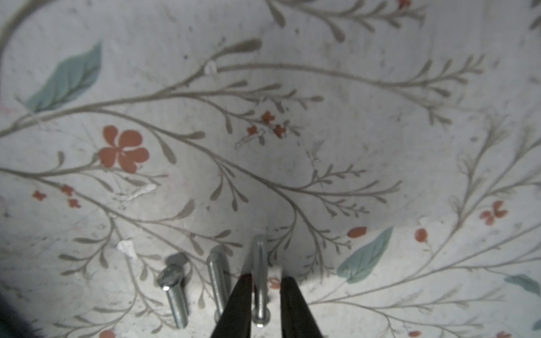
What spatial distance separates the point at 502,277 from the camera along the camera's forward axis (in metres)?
0.112

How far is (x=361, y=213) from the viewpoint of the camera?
0.287 ft

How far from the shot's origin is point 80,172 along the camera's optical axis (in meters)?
0.070

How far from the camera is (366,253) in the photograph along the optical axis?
0.315 feet

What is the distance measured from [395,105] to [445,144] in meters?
0.027

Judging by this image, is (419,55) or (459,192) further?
(459,192)

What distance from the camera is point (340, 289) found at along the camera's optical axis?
10.3 centimetres

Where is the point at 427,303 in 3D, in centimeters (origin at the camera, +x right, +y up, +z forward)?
(8.7, -6.9, 11.4)

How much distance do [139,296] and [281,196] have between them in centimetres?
7.9

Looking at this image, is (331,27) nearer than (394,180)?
Yes

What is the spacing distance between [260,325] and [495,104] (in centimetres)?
12.8

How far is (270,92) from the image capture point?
6.7 cm

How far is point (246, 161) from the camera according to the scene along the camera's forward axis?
74mm

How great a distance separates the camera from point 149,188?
2.93 inches

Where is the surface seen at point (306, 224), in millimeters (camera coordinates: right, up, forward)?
(15, -22, 87)

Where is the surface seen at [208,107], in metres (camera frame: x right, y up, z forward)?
(-0.020, 0.019, 0.067)

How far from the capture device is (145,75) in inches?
2.43

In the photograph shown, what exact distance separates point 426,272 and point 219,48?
0.133 m

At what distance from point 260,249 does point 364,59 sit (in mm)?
76

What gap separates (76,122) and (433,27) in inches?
4.56

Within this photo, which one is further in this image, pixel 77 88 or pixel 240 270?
pixel 240 270
